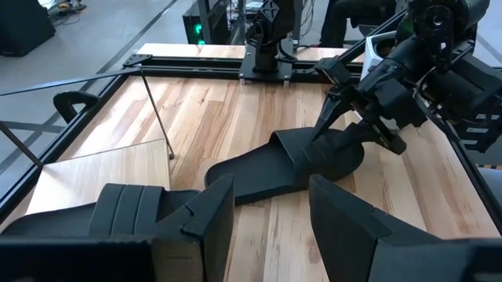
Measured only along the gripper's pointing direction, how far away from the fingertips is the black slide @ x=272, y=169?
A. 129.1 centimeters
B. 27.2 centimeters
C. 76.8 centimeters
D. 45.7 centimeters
B

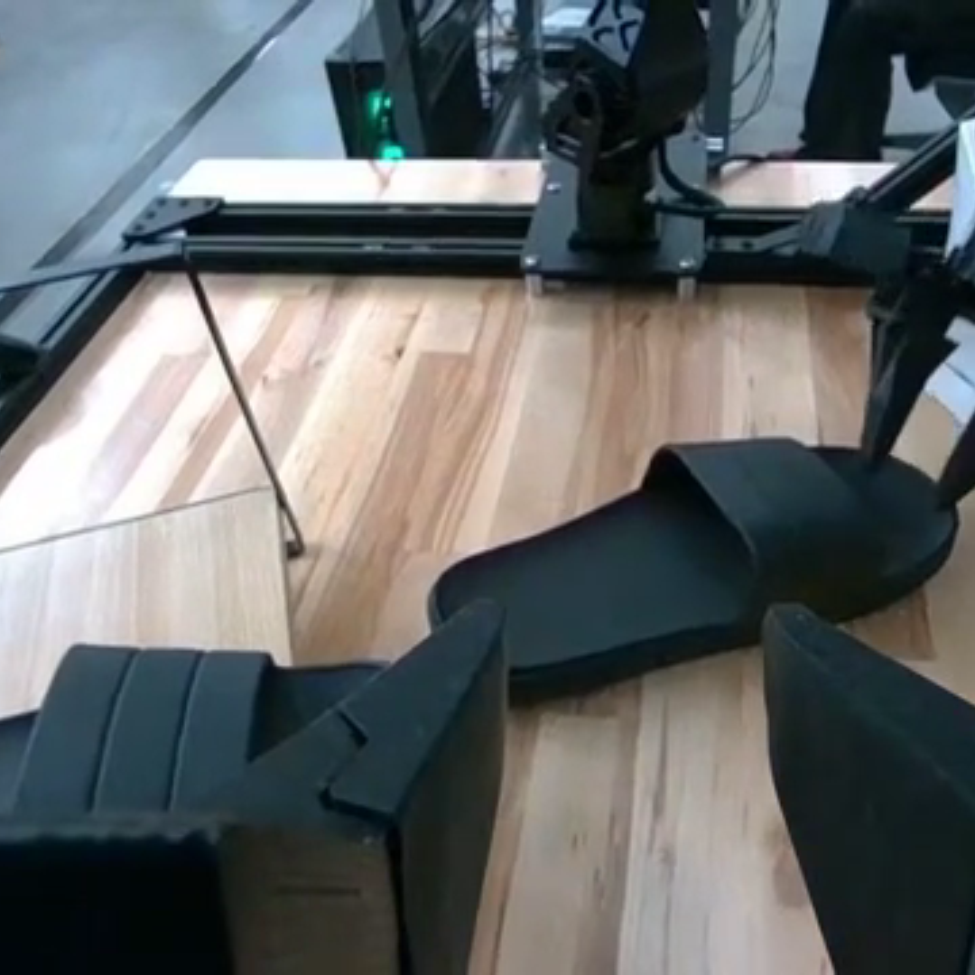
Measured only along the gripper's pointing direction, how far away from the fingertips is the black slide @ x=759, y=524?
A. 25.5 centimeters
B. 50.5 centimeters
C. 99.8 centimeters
A

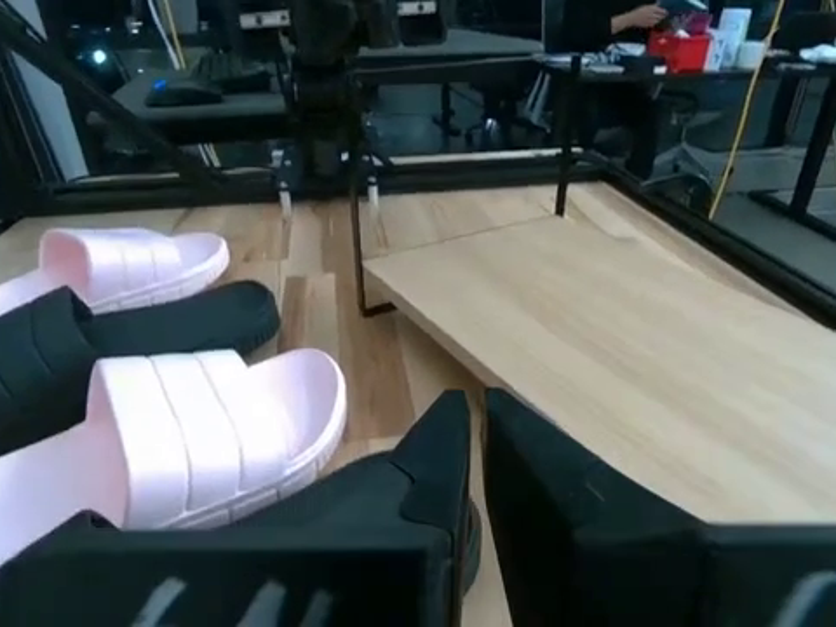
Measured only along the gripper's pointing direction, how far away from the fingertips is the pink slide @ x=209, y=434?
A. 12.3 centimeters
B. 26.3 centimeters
A

